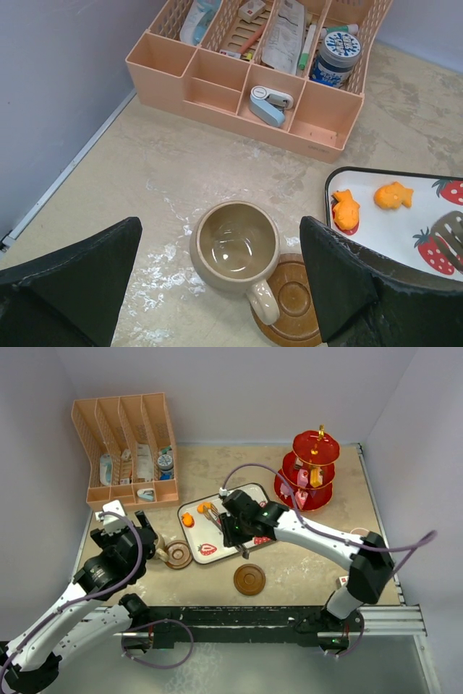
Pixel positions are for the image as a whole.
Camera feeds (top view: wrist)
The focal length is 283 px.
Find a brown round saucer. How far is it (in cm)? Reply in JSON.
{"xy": [285, 307], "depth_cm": 34.0}
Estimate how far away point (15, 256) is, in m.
0.347
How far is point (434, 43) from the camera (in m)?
0.551
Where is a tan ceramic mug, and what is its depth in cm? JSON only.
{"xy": [235, 246], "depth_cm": 36.1}
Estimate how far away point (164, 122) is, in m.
0.446
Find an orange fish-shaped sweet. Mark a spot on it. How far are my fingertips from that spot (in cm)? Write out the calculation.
Where the fingertips would meet: at (219, 223), depth ≈ 14.8 cm
Orange fish-shaped sweet: at (345, 210), depth ≈ 38.3 cm
Forward = object depth − fingertip depth = 38.3 − 14.8 = 23.5 cm
Right of the fingertips ≈ 15.8 cm
Down from the fingertips ≈ 2.1 cm
Total distance = √(forward² + right² + down²) = √(23.5² + 15.8² + 2.1²) = 28.4 cm
